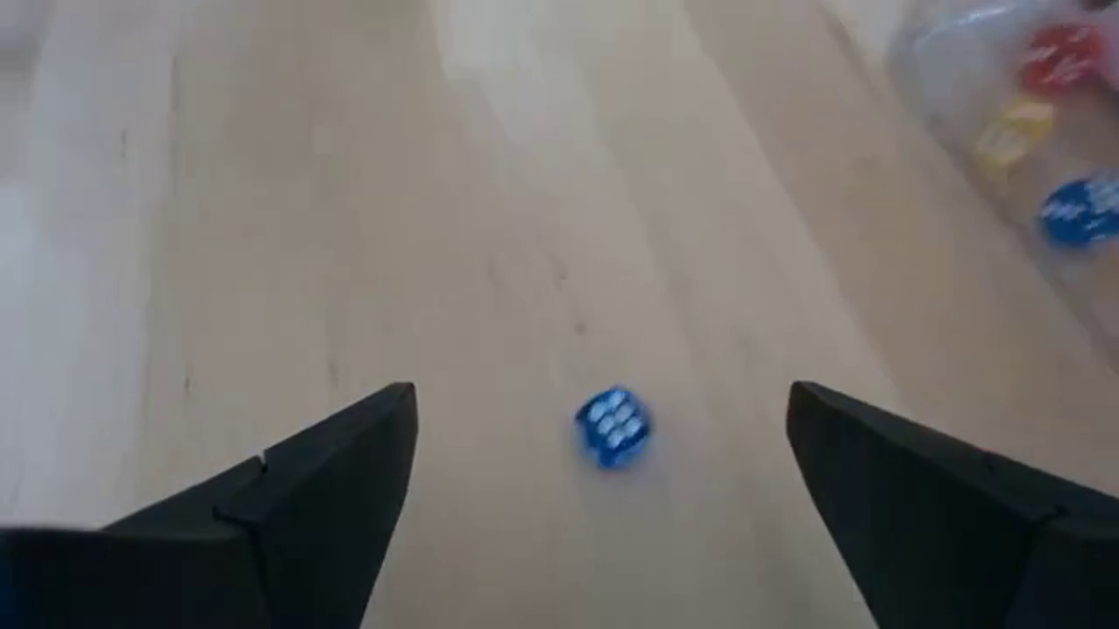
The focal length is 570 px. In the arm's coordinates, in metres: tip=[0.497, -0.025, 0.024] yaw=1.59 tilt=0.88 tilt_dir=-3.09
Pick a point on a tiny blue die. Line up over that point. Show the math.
Tiny blue die: at (612, 418)
Spot straight below the gripper: (607, 448)
Gap right in the picture ≈ 0.001 m
Gap up in the picture ≈ 0.007 m
Picture right, in the arm's axes = (cos(yaw), sin(yaw)) = (cos(1.59), sin(1.59)) = (-0.019, 1.000)
Picture up, in the arm's axes = (-sin(yaw), cos(yaw)) = (-1.000, -0.019)
Move = gap right × picture right + gap up × picture up = 0.001 × (-0.019, 1.000) + 0.007 × (-1.000, -0.019) = (-0.007, 0.001) m
New position = tip + move = (0.497, -0.025) + (-0.007, 0.001) = (0.490, -0.024) m
Distance to move = √((-0.007)² + 0.001²) = 0.007 m
Lined up already (within 0.02 m)? 0.007 < 0.02, so yes
